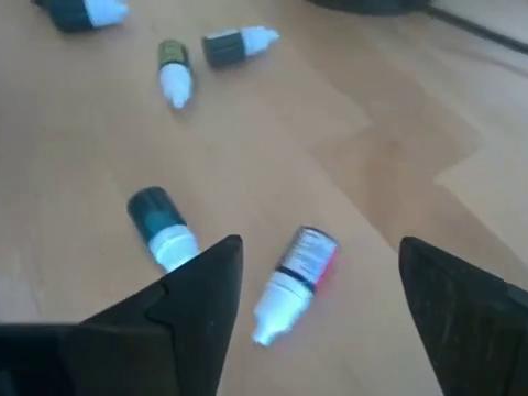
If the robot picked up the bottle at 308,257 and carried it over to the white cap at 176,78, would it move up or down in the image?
up

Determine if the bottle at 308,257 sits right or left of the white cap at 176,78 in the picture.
right

